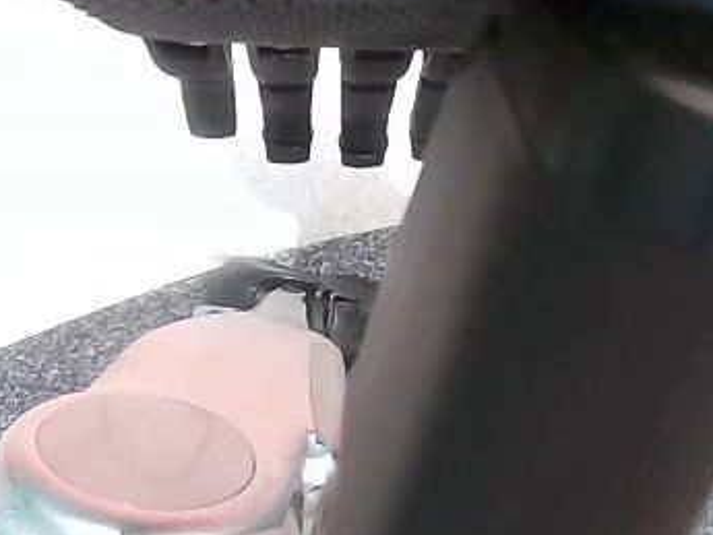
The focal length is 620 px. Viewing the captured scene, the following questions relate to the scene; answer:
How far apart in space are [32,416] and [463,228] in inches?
6.01

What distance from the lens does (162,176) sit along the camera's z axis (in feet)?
1.629

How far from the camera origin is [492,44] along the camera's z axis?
0.199 feet

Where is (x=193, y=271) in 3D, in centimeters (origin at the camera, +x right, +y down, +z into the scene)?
(-13.1, 0.3, 50.1)

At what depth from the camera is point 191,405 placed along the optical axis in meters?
0.206

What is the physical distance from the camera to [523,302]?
0.195 feet

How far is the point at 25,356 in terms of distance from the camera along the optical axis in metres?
0.480

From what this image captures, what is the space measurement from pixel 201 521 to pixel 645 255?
0.137m

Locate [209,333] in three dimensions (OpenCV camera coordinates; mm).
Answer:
(-67, 30, 287)

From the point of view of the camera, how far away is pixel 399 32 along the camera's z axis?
0.072 metres

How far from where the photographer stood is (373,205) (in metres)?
0.517

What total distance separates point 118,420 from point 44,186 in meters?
0.370

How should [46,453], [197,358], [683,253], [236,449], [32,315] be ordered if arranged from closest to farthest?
[683,253] < [46,453] < [236,449] < [197,358] < [32,315]

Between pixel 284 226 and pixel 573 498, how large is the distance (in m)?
0.453

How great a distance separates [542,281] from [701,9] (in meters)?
0.028

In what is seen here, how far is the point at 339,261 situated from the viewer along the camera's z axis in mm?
514

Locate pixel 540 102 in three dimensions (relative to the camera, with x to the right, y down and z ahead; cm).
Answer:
(1.6, -1.5, 5.5)

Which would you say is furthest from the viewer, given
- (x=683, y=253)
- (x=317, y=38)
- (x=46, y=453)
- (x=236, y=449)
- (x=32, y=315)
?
(x=32, y=315)

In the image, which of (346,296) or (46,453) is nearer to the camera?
(46,453)

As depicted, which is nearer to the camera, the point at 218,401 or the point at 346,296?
the point at 218,401

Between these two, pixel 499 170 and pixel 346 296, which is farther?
pixel 346 296

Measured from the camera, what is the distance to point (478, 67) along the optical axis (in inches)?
2.43
